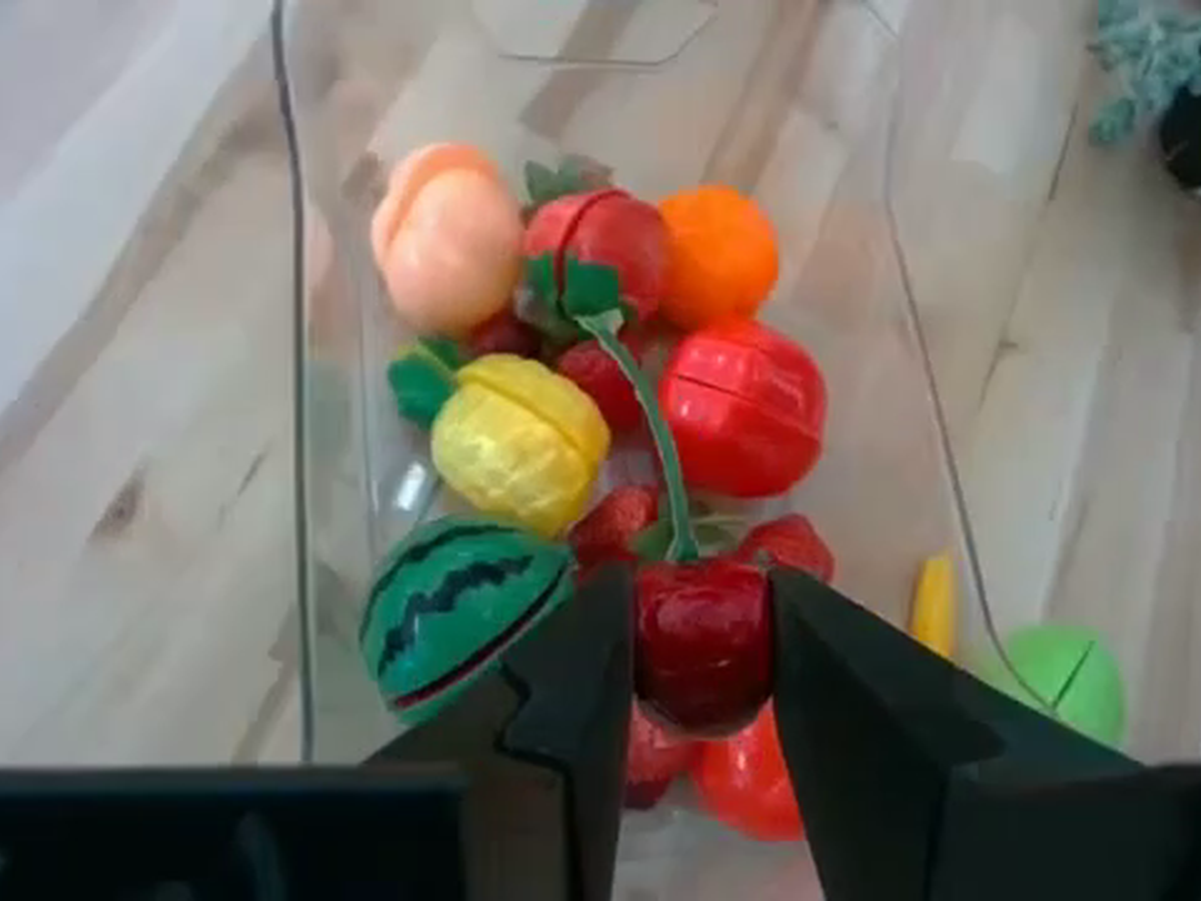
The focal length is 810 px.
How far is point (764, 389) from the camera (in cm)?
24.5
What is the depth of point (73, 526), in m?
0.25
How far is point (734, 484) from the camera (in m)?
0.25
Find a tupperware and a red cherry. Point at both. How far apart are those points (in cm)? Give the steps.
Tupperware: pixel (319, 376), depth ≈ 27.6 cm
Red cherry: pixel (699, 636), depth ≈ 9.7 cm
Gap across the image ≈ 12.4 cm
Depth gap = 27.6 - 9.7 = 17.9 cm
Straight-line distance = √(gap across the image² + depth gap²) = √(12.4² + 17.9²) = 21.8 cm
